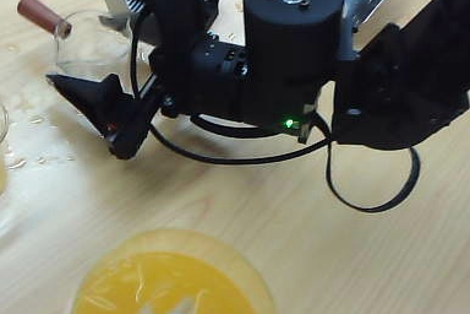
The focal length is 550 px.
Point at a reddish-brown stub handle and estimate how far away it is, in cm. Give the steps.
Pixel: (32, 7)
Edge pixels: (20, 0), (66, 34)
Size in pixels = √((66 - 20)² + (34 - 0)²) = 57 px
Real size ≈ 4.8 cm
Distance = focal length · real size / size in pixels = 550 · 4.8 / 57 = 46.3 cm
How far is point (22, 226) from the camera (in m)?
0.385
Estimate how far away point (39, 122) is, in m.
0.441
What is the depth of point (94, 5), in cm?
53.5
